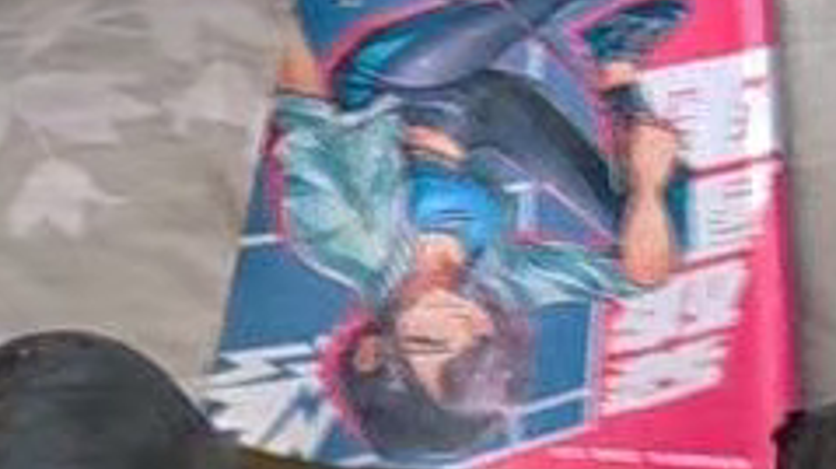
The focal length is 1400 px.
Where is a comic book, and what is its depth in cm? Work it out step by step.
Pixel: (512, 274)
Edges: (258, 181), (785, 248)
Span in the image = √((785 − 258)² + (248 − 181)²) = 531 px
Actual span ≈ 15.0 cm
Distance = focal length × actual span ÷ span in the image = 1400 × 15.0 ÷ 531 = 39.5 cm
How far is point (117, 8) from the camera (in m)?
0.454
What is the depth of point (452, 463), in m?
0.350
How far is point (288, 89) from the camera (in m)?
0.414
